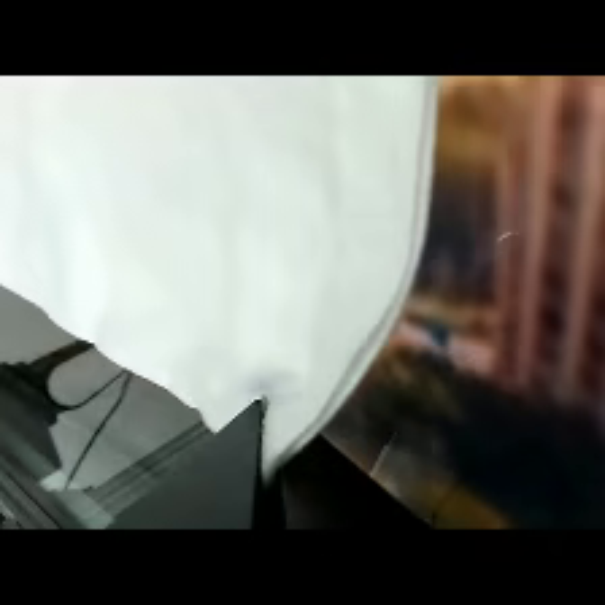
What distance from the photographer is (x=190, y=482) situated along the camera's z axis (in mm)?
138

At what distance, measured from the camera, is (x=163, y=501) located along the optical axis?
13.0cm

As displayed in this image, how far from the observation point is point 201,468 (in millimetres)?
145
